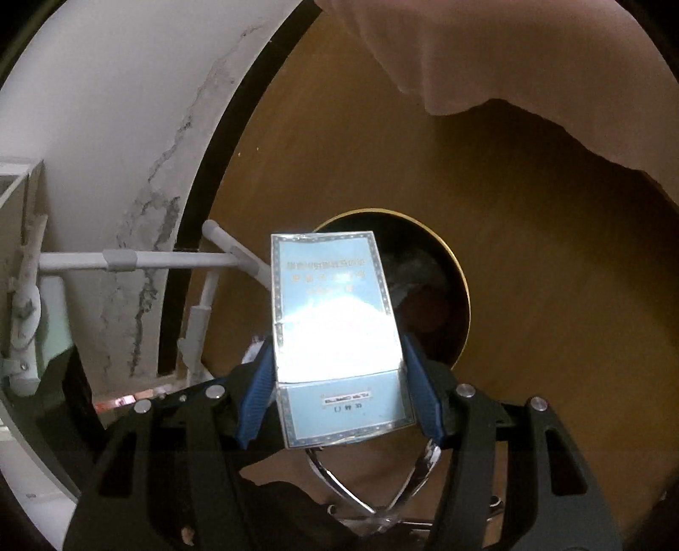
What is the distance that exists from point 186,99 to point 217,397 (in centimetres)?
86.2

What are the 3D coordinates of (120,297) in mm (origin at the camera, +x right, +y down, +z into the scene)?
(-798, 72, 697)

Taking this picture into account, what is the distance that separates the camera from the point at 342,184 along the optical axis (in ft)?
1.87

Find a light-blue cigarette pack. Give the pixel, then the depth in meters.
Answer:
[335,322], 0.117 meters

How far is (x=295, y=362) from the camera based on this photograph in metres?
0.10

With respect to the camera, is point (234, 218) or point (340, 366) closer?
point (340, 366)

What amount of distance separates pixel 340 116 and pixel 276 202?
0.936 feet

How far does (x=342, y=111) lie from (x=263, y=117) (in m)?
0.30

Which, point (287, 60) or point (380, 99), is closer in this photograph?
point (380, 99)

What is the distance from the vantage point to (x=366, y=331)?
117 millimetres

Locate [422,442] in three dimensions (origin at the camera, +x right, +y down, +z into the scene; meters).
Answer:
(0.184, 0.367, 0.474)

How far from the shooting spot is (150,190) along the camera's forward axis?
63.4 centimetres

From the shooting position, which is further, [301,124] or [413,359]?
[301,124]

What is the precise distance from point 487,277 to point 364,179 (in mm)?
327

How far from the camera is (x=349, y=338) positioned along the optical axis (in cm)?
11.4

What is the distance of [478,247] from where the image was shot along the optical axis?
430mm

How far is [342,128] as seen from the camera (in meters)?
0.57

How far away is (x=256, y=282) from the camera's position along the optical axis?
0.71 meters
